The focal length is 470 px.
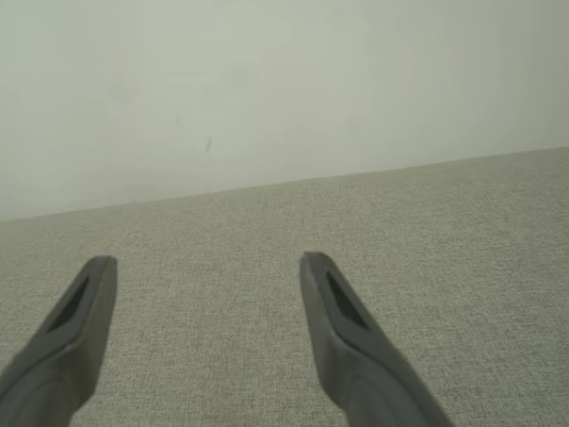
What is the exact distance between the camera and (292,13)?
0.481 metres

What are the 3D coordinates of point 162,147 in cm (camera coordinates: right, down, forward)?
(-14.7, -7.9, 54.7)

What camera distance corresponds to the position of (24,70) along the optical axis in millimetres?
500

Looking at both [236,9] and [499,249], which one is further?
[236,9]

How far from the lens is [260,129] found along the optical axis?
540 mm

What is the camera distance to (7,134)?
0.533m

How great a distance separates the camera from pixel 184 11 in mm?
477

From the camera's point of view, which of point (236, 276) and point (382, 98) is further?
point (382, 98)

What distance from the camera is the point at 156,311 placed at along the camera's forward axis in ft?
0.871

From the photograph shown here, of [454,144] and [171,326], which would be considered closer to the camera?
[171,326]

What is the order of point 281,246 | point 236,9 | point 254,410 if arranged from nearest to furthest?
point 254,410
point 281,246
point 236,9

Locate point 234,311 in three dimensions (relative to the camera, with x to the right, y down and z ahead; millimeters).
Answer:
(-29, 55, 260)

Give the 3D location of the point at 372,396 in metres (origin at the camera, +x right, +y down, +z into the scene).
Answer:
(0.014, 0.029, 0.076)

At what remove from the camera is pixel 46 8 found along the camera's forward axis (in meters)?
0.471

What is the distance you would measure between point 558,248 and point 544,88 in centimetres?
29.9

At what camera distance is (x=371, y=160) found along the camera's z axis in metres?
0.559

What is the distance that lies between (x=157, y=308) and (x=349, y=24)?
359 mm

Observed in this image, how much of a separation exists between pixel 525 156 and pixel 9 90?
53.6cm

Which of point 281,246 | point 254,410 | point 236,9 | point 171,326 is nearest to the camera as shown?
point 254,410

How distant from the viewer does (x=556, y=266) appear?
27.4cm

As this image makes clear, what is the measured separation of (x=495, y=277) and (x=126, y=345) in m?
0.203

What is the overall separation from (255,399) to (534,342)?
0.427ft

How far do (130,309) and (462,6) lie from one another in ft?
1.399
